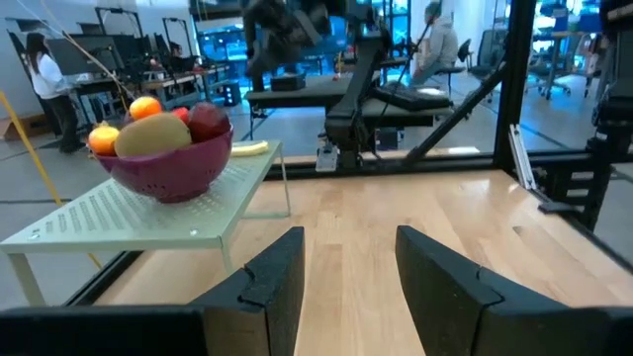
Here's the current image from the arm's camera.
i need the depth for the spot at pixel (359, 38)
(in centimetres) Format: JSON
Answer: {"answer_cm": 81}
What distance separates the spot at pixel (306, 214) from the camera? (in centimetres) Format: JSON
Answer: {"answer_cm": 64}
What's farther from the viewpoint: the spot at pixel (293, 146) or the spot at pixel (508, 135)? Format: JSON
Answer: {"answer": "spot at pixel (293, 146)"}
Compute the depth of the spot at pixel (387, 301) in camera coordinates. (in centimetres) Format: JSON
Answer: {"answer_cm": 41}
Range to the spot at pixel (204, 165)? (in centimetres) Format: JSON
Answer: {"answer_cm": 34}
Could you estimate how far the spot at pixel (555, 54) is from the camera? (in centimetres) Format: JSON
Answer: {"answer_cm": 432}
